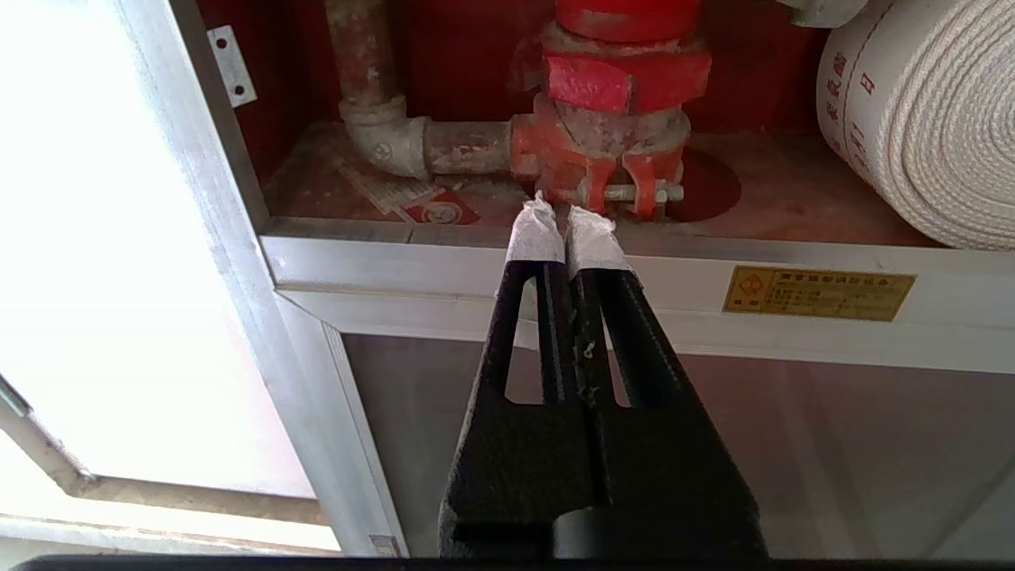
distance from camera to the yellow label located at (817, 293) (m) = 0.321
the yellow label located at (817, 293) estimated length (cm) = 9.3
